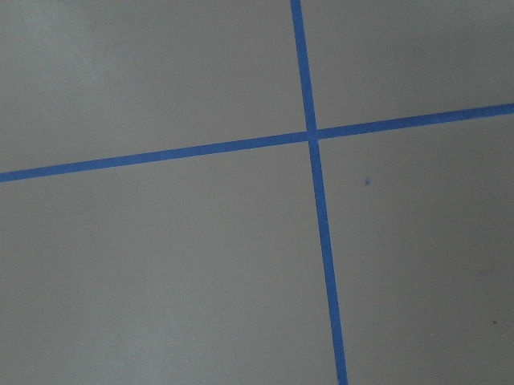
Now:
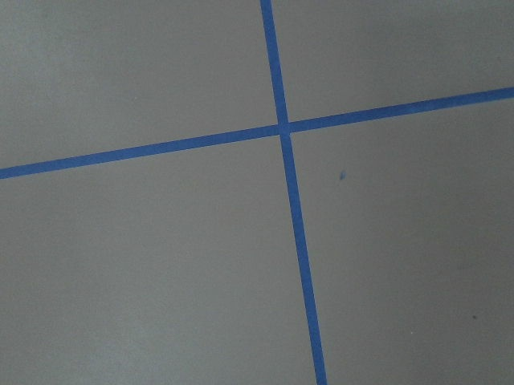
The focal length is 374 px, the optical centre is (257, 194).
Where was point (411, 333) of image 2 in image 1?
[431, 335]
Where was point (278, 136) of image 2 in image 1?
[306, 142]
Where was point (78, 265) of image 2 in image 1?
[116, 258]
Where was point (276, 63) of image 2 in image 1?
[307, 73]
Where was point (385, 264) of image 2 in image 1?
[407, 267]
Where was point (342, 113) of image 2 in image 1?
[369, 121]
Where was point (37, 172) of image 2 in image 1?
[82, 171]
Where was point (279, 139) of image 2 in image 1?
[308, 145]
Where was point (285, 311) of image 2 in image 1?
[309, 309]
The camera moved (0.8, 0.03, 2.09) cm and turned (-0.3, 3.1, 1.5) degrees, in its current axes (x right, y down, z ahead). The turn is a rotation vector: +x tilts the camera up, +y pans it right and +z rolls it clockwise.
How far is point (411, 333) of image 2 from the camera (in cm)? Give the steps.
Match in image 1: (431, 335)
Lens distortion: small
Corrected for the turn = (431, 335) rotated by (0.3, -3.1, -1.5) degrees = (410, 325)
Shift in y = 325 - 333 = -8 px, too small to triangulate
Depth by eye ~ 36.2 cm
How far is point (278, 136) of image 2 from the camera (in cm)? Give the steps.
Match in image 1: (306, 142)
Lens distortion: small
Corrected for the turn = (306, 142) rotated by (0.3, -3.1, -1.5) degrees = (284, 139)
Shift in x = 284 - 278 = 6 px, too small to triangulate
Depth by eye ~ 35.9 cm
